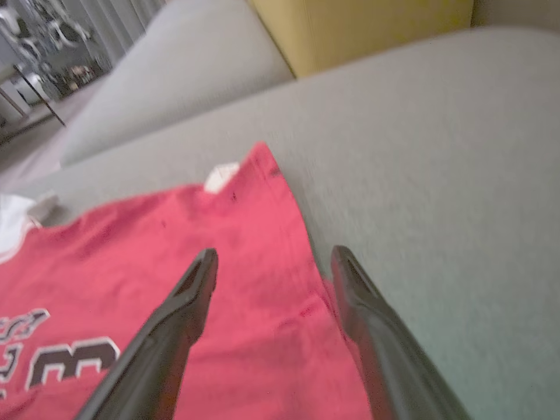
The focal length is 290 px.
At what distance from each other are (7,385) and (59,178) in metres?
0.302

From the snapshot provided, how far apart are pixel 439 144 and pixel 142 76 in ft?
2.387

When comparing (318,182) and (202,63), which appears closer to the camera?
(318,182)

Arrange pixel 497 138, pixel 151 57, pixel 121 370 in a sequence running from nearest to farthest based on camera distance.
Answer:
pixel 121 370, pixel 497 138, pixel 151 57

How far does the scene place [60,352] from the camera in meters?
0.187

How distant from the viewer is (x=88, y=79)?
2829 millimetres

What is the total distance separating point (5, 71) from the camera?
173.8cm

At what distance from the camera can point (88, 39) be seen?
2.755 m

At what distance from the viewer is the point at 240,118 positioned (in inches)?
13.98

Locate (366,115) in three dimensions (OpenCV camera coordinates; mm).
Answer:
(81, -88, 281)

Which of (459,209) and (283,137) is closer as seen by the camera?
(459,209)

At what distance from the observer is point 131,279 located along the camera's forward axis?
0.208m

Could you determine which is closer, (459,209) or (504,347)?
(504,347)

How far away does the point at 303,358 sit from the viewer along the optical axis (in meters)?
0.143

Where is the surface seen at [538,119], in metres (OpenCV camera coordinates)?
(0.195, -0.069, 0.223)

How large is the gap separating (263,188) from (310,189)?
0.036 m

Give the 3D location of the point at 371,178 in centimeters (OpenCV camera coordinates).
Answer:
(6.8, -2.3, 22.0)

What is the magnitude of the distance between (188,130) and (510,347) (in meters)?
0.377

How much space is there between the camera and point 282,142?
0.285 metres

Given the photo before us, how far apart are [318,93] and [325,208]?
193mm

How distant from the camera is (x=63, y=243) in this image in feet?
0.850

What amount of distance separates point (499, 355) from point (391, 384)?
0.357 feet

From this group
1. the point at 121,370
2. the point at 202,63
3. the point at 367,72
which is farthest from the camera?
the point at 202,63
